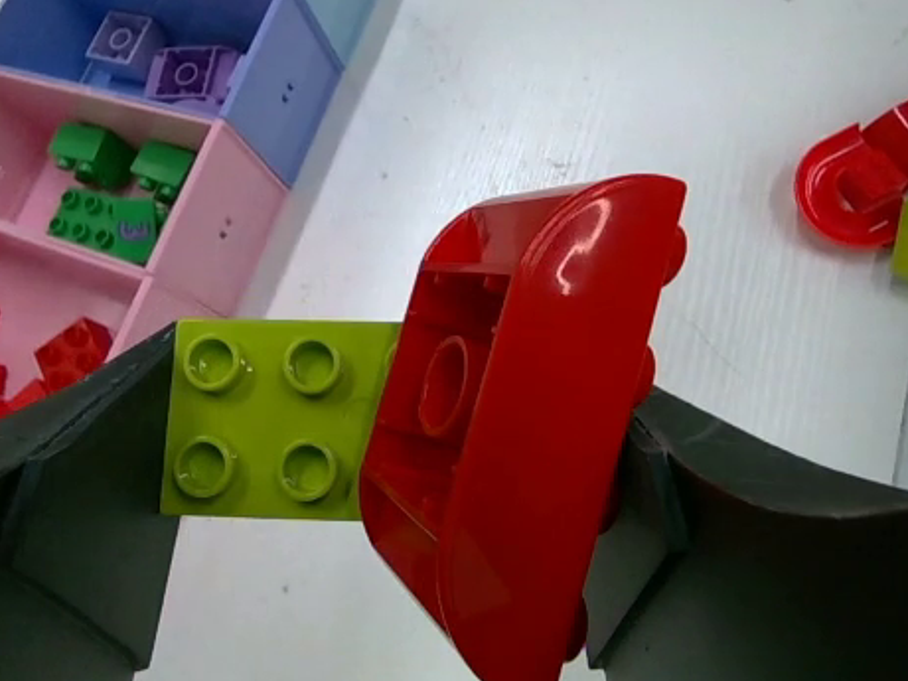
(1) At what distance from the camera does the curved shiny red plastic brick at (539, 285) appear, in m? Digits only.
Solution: 0.086
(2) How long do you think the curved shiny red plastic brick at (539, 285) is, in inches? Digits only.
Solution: 2.0
